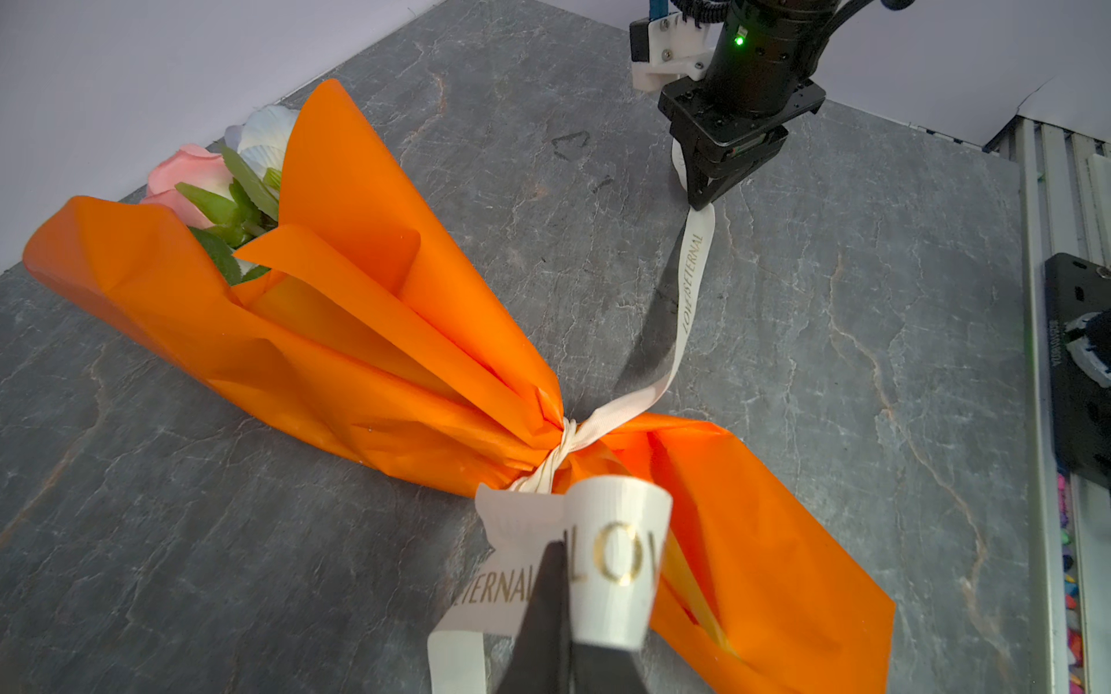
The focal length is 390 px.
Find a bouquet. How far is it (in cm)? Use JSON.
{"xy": [268, 321], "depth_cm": 17.3}
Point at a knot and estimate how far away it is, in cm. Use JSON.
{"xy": [541, 475], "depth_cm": 19.2}
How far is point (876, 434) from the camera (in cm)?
26.1
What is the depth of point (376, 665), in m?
0.20
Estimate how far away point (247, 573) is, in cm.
21.4
